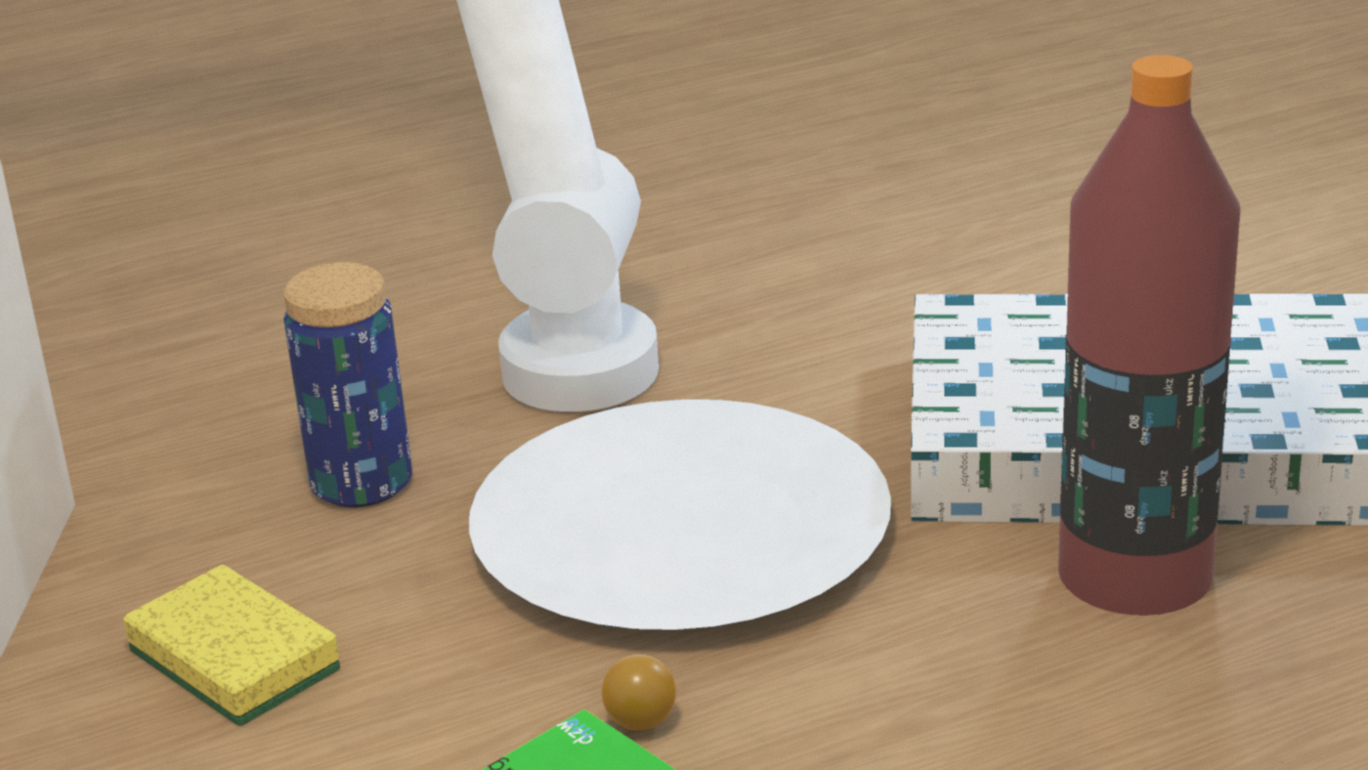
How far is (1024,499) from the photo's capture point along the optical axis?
1.374 metres

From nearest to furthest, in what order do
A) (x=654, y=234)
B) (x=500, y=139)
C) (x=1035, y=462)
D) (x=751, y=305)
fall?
1. (x=1035, y=462)
2. (x=500, y=139)
3. (x=751, y=305)
4. (x=654, y=234)

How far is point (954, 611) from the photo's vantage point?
130.8cm

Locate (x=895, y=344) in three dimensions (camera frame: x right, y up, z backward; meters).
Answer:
(0.145, 0.028, -1.582)

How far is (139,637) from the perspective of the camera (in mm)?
1297

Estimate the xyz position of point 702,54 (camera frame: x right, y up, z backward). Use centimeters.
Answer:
(1.6, 29.6, -206.5)

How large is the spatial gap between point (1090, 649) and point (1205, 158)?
27.8 cm

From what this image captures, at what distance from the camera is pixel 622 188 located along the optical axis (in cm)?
151.1

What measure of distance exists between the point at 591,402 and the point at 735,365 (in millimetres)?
112

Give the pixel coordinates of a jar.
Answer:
(347,384)

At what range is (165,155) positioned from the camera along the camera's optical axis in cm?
193.0

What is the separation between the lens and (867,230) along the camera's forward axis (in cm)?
173.8

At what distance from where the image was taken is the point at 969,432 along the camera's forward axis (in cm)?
137.8

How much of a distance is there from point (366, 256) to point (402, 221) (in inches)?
2.46

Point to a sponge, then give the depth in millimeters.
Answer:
(232,644), 1274 millimeters

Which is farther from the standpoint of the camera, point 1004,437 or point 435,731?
point 1004,437

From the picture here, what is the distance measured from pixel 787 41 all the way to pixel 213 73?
0.518 m

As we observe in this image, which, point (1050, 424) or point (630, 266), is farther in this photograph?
point (630, 266)

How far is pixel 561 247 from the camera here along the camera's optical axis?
146.8 cm
